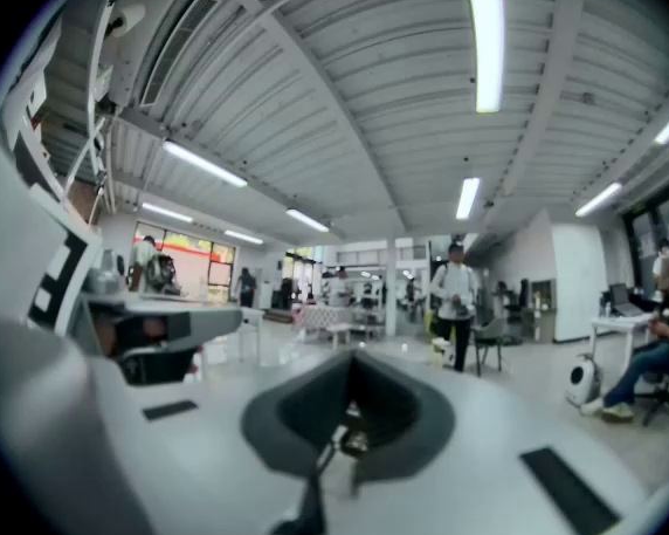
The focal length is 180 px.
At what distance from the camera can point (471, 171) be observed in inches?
76.20

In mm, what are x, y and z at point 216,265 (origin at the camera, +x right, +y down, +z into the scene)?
(-4325, -74, 5923)

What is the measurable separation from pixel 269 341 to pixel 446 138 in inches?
178.26

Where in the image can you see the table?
(167, 322)

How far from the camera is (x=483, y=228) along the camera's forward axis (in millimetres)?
3375

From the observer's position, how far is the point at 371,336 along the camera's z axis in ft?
12.964

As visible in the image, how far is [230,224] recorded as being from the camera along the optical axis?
14.245 feet

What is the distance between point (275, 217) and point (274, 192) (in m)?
1.173

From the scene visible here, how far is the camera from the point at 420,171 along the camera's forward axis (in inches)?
87.58

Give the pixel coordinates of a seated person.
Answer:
[664,334]

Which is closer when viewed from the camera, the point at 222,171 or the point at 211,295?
the point at 222,171

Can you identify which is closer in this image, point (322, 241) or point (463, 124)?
point (463, 124)

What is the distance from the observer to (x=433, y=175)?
2240 mm

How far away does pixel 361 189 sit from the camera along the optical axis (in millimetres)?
2897

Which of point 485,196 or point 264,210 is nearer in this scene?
point 485,196

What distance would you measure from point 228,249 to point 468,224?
7859 mm

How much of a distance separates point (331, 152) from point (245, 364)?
3201 mm

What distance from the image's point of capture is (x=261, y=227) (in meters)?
4.978

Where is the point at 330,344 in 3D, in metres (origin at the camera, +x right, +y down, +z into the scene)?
(-0.103, 1.590, 3.458)
